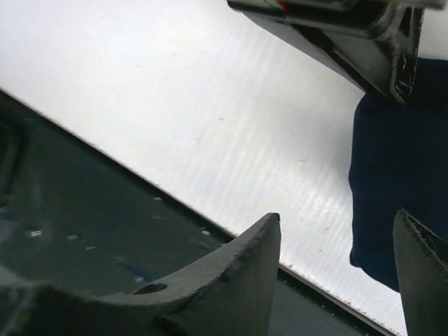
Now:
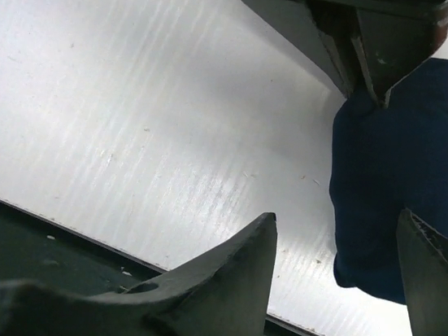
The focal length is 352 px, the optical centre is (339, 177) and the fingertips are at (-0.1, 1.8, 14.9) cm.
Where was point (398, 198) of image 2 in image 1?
[406, 194]
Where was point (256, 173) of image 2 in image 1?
[303, 158]
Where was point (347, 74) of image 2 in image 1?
[353, 76]
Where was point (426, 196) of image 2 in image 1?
[431, 195]
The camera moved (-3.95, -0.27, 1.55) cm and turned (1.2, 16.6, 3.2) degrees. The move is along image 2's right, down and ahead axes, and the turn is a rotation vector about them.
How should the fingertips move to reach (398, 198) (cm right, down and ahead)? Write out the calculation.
Same point in image 1: (406, 194)
Lens distortion: small
With the camera's turn undone = (406, 194) rotated by (-1.2, -16.6, -3.2) degrees = (304, 200)
Parallax in x = 304 - 398 = -94 px
Pixels from centre = 304 - 339 = -35 px
Depth = (focal length * move right - pixels from centre * move ahead) / parallax = (352 * (-3.95) - (-35) * 1.55) / (-94) = (-1390.4 - (-54.25)) / (-94) = -1336.15 / (-94) = 14.2 cm
Right of the camera = (x - centre x) * depth / focal length = (398 - 339) * 14.2 / 352 = 2.4 cm
Down from the camera = (y - centre y) * depth / focal length = (198 - 177) * 14.2 / 352 = 0.8 cm
From the fingertips = (right, down, depth) - fingertips = (2.4, 0.8, 14.2) - (-0.1, 1.8, 14.9) = (2.5, -1.0, -0.7) cm
Is that point where the fingertips would close? maybe
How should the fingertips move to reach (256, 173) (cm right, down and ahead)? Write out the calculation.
Same point in image 1: (303, 158)
Lens distortion: small
With the camera's turn undone = (303, 158) rotated by (-1.2, -16.6, -3.2) degrees = (193, 169)
Parallax in x = 193 - 256 = -63 px
Pixels from centre = 193 - 339 = -146 px
Depth = (focal length * move right - pixels from centre * move ahead) / parallax = (352 * (-3.95) - (-146) * 1.55) / (-63) = (-1390.4 - (-226.3)) / (-63) = -1164.1 / (-63) = 18.5 cm
Right of the camera = (x - centre x) * depth / focal length = (256 - 339) * 18.5 / 352 = -4.4 cm
Down from the camera = (y - centre y) * depth / focal length = (173 - 177) * 18.5 / 352 = -0.2 cm
From the fingertips = (right, down, depth) - fingertips = (-4.4, -0.2, 18.5) - (-0.1, 1.8, 14.9) = (-4.3, -2.0, 3.6) cm
Is that point where the fingertips would close? no
